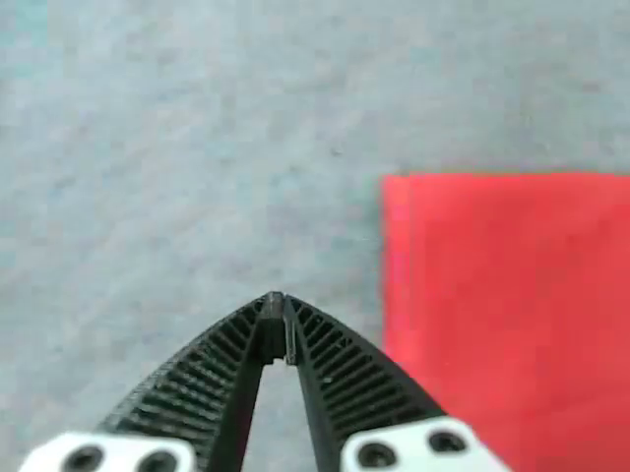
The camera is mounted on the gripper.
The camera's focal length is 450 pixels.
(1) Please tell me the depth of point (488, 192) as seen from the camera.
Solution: 19 centimeters.
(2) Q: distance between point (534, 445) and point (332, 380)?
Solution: 14 centimeters.
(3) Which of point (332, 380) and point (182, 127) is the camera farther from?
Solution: Point (182, 127).
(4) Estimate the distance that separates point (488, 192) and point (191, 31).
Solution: 14 centimeters.
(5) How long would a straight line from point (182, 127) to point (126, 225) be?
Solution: 5 centimeters.
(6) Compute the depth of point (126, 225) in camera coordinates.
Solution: 19 centimeters.
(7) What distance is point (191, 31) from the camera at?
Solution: 19 centimeters.
